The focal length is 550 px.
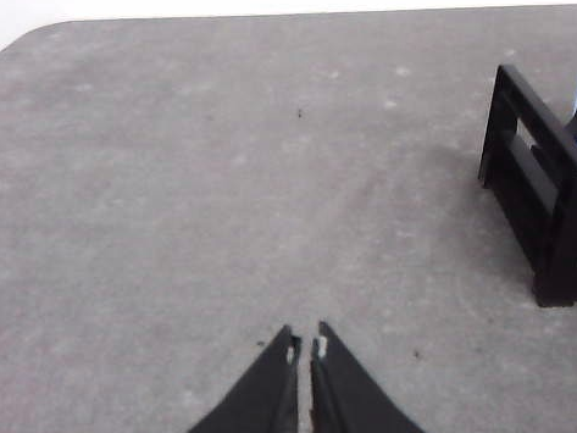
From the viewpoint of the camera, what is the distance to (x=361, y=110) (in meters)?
0.463

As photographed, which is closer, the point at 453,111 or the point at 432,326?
the point at 432,326

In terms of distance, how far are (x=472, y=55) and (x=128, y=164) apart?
35.1 centimetres

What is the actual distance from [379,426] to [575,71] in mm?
507

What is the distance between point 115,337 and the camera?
10.94 inches

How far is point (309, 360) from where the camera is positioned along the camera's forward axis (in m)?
0.110

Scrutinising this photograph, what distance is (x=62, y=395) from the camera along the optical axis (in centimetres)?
25.2

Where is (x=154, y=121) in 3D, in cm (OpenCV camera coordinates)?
(-11.3, -8.0, 46.9)

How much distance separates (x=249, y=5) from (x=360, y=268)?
1.604 ft

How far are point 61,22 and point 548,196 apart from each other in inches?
25.88

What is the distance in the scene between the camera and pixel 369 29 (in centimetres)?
62.4

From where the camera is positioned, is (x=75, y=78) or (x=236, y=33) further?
(x=236, y=33)

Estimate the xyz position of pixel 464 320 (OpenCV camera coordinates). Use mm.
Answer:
(86, 51, 271)

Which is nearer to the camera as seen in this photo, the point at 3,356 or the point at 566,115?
the point at 3,356

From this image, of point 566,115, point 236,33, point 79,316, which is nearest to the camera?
point 79,316

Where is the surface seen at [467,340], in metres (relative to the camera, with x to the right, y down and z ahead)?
(0.085, 0.059, 0.261)

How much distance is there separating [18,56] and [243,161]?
14.50 inches

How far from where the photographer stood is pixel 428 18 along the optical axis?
0.644 m

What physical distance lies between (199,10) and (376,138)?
1.254 feet

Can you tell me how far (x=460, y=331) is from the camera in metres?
0.266

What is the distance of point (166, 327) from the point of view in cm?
28.0

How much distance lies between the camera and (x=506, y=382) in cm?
24.1

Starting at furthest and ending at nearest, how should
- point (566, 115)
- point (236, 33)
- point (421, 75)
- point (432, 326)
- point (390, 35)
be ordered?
point (236, 33) > point (390, 35) > point (421, 75) > point (566, 115) > point (432, 326)
